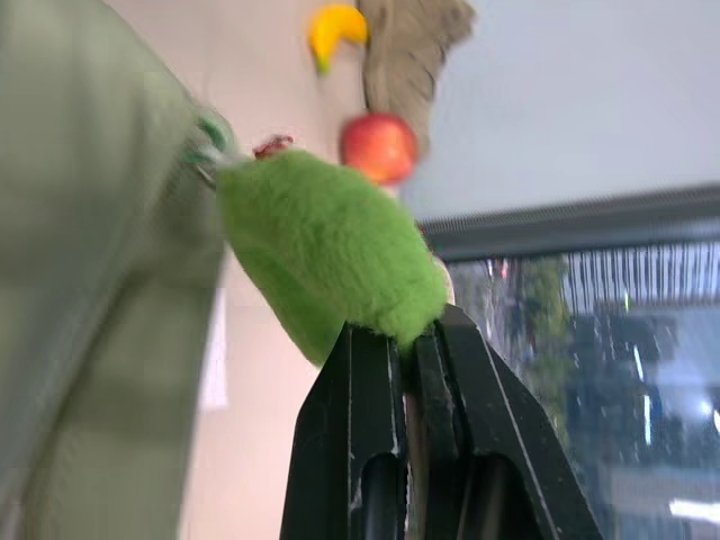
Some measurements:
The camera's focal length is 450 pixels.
Prompt: Is the spot at pixel (413, 331) less than 3 cm from the camera?
Response: Nope

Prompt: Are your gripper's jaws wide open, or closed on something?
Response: Closed on something

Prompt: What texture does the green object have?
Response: Soft and fuzzy

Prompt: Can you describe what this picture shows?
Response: Black gripper jaws hold a fuzzy green plush item near a pale green fabric, with a red apple-like fruit, a yellow curved object and a window in the background.

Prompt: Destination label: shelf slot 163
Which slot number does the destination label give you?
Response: The label gives slot 163.

